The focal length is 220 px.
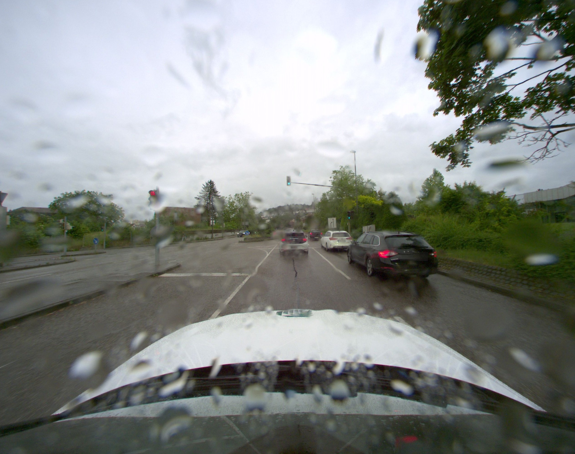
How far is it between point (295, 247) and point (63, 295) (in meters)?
9.51

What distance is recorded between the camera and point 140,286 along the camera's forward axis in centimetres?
631

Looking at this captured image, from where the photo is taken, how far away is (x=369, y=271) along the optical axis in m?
7.00

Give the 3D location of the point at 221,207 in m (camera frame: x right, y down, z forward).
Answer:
(-23.68, -6.92, 79.69)

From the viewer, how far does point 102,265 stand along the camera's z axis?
1148 centimetres

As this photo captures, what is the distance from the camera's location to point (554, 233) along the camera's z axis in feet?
24.3

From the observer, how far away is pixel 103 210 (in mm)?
63769

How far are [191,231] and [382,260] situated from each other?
37727 millimetres

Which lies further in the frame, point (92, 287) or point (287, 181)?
point (287, 181)

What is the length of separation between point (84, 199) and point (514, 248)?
8323cm

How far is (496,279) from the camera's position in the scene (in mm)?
5747

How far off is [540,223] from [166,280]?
45.2 ft

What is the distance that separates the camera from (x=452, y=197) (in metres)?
15.5

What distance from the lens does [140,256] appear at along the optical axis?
1541 centimetres

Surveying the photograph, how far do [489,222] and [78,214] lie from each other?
81.6m

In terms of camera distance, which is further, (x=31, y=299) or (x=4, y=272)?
(x=4, y=272)

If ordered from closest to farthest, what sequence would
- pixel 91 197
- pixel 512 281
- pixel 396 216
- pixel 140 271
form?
pixel 512 281 → pixel 140 271 → pixel 396 216 → pixel 91 197

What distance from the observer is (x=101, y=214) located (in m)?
62.8

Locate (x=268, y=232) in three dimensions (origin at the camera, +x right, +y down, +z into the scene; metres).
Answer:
(-2.97, 0.93, 35.15)

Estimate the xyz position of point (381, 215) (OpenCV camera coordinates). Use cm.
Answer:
(844, -105, 1958)

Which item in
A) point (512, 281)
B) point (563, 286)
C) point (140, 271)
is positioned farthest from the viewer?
point (140, 271)

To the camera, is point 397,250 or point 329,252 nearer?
point 397,250

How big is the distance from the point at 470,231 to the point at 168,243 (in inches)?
1418
